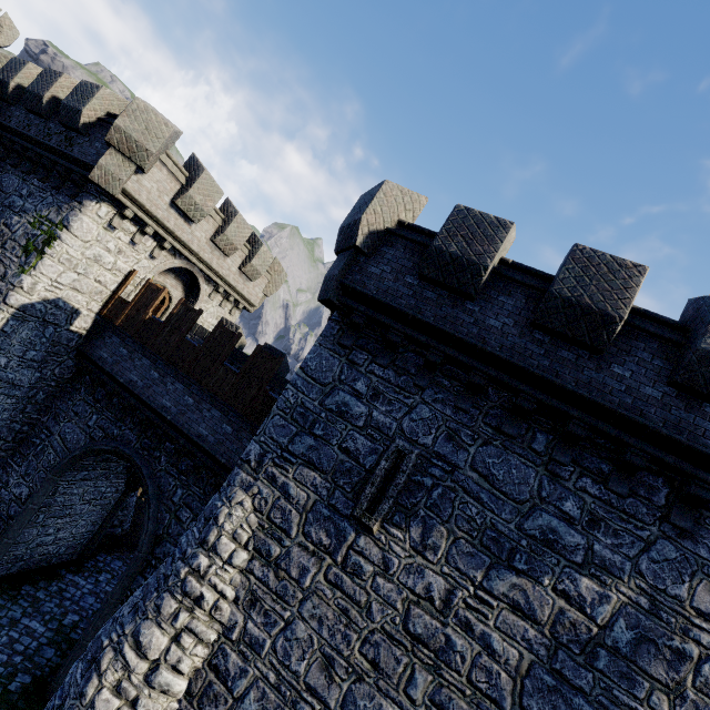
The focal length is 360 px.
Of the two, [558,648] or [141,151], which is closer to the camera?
[558,648]

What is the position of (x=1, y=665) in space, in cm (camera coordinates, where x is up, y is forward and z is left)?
(-937, 1073, 1068)

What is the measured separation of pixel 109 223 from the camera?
13.0m

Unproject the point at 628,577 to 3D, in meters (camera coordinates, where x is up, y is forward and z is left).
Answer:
(-3.83, 6.11, -4.71)

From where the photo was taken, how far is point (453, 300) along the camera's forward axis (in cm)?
781

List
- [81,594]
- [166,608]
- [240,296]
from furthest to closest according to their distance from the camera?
[240,296] > [81,594] > [166,608]

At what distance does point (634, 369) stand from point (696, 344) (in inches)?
37.8

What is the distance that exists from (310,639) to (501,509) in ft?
14.7

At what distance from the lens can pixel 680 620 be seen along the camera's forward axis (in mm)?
5801

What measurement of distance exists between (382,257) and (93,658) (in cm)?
1045

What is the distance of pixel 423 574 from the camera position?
22.3 ft

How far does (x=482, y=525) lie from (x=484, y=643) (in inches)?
75.5

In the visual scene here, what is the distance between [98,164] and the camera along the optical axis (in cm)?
1186

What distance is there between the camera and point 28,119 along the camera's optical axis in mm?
13914

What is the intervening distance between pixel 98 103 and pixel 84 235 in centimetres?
474

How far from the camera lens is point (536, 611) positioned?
20.5ft

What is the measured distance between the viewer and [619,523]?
251 inches

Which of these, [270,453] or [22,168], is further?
[22,168]

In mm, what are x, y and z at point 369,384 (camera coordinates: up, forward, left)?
(-675, 8148, -344)

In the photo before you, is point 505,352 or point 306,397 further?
point 306,397

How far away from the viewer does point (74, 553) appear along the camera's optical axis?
51.6ft

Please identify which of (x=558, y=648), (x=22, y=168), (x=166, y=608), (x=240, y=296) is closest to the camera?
(x=558, y=648)

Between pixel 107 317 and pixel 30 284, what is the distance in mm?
2504
